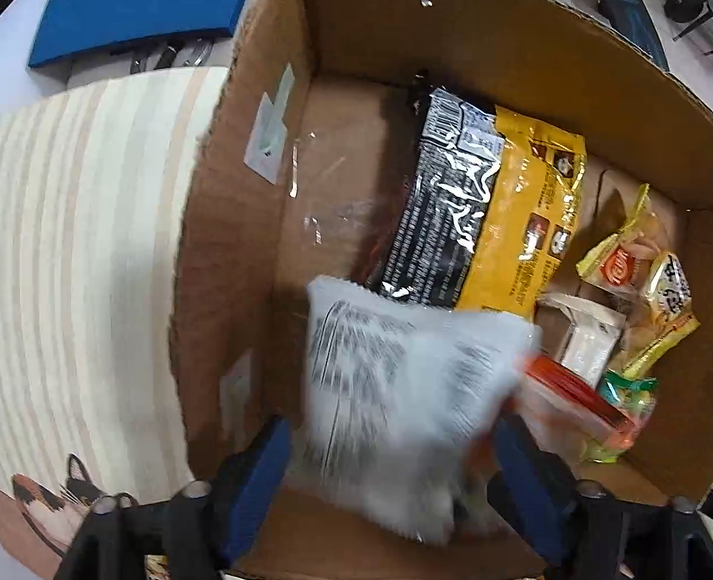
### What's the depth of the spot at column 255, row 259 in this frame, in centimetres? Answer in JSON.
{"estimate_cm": 14.9}

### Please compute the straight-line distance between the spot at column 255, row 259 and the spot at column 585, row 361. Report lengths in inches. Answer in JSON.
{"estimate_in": 7.4}

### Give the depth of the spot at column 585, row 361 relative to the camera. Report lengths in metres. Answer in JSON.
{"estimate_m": 0.171}

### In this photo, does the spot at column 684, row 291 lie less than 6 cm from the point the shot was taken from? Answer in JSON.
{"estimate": false}

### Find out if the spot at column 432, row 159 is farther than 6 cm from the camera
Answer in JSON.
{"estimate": true}

